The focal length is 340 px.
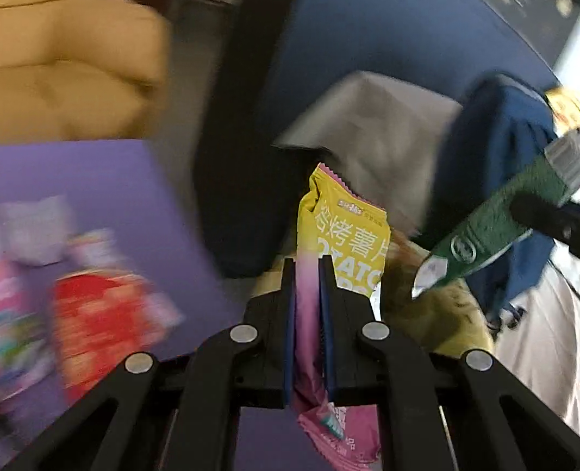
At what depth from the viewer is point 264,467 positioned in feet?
0.663

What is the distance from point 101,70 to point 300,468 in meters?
0.678

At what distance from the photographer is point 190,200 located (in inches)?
44.72

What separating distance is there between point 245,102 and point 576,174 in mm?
610

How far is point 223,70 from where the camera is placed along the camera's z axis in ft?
2.690

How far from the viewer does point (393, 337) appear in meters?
0.080

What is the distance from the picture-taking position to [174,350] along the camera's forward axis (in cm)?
24.4

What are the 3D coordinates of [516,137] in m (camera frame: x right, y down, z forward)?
(0.297, -0.119, 0.352)

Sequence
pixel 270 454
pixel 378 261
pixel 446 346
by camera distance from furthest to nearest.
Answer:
pixel 446 346, pixel 270 454, pixel 378 261

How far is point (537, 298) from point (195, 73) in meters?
2.167

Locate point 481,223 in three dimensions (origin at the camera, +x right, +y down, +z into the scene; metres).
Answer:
(0.119, -0.004, 0.183)

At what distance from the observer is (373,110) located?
53.5 centimetres

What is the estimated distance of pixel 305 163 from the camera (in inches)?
28.06

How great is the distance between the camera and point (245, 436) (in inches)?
8.50

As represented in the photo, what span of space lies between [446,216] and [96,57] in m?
0.681

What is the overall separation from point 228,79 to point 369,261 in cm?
77.1

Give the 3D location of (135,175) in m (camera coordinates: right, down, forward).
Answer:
(-0.181, -0.065, 0.356)

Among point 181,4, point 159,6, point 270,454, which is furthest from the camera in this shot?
point 181,4

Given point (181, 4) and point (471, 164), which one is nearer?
point (471, 164)

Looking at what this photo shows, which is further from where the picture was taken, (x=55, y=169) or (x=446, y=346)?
(x=446, y=346)

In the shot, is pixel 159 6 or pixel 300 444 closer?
pixel 300 444

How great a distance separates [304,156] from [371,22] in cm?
31.1

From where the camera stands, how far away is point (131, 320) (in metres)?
0.196
